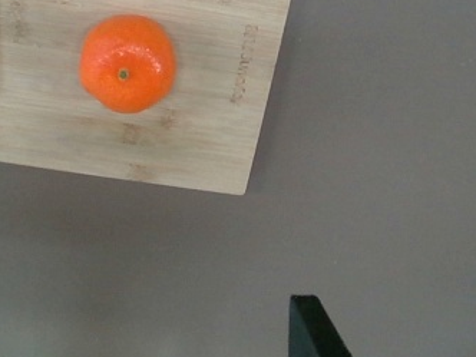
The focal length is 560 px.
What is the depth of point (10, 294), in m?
0.544
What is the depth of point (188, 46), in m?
0.457
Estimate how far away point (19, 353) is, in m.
0.569
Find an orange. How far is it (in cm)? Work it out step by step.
Location: (128, 62)
Edge pixels: (128, 15), (128, 113)
Size in pixels = 113 - 15 = 98 px
Physical size ≈ 7.5 cm
Distance = focal length · physical size / size in pixels = 560 · 7.5 / 98 = 42.9 cm
